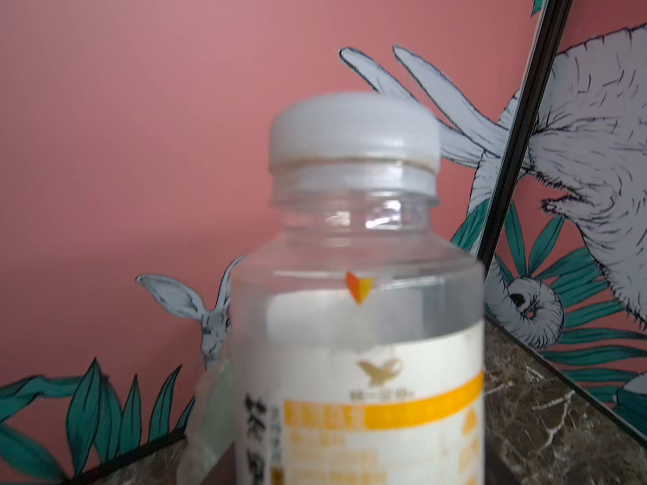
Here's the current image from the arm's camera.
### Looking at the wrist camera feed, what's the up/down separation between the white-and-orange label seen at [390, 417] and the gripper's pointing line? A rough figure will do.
up 3 centimeters

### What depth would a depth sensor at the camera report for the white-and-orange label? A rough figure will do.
6 centimeters

